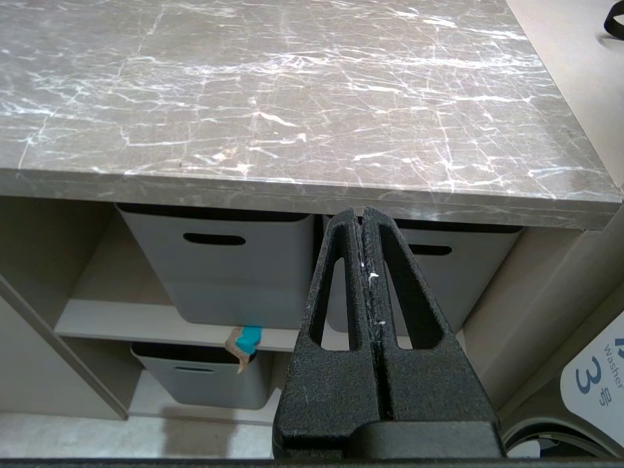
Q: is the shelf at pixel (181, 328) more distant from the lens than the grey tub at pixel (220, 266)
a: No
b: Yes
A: b: Yes
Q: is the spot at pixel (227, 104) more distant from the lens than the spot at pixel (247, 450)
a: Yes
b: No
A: b: No
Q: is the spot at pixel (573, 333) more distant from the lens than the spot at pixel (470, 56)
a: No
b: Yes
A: a: No
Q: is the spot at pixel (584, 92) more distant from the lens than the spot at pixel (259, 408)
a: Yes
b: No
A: b: No
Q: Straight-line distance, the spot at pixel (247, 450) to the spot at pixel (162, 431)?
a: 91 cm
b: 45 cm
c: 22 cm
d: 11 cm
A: c: 22 cm
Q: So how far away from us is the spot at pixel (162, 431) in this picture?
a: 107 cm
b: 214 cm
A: a: 107 cm
